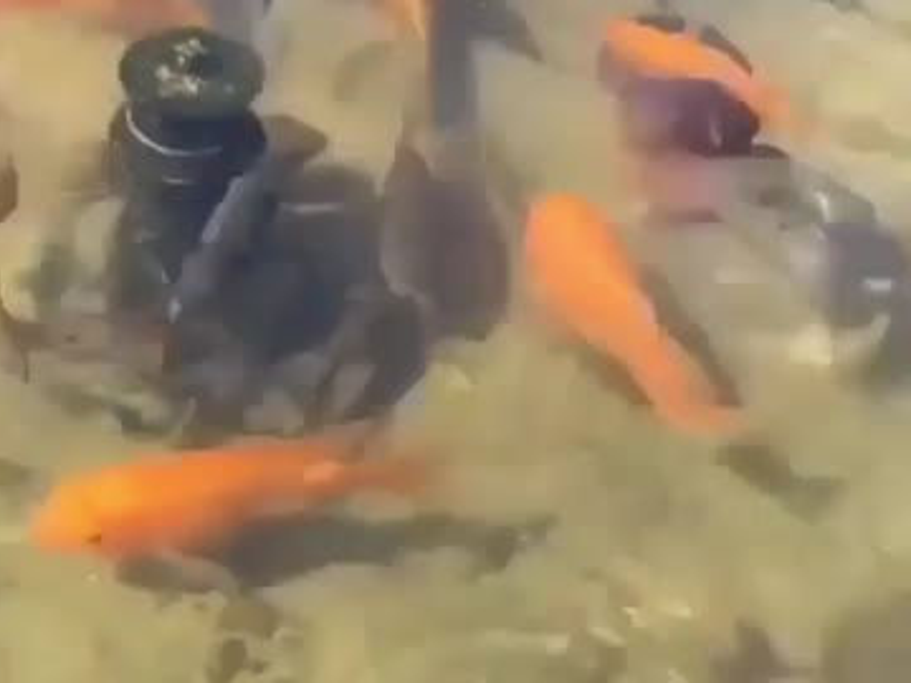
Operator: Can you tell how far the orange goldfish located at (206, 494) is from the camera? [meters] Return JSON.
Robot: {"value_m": 1.29}
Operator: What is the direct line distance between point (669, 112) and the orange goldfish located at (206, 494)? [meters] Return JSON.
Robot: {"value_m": 0.31}
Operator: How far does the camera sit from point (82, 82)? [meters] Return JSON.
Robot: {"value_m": 1.52}
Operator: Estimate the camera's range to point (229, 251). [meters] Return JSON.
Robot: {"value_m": 1.36}
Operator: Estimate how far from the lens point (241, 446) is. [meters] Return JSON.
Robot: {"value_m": 1.33}
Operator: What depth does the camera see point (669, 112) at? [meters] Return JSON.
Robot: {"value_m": 1.47}
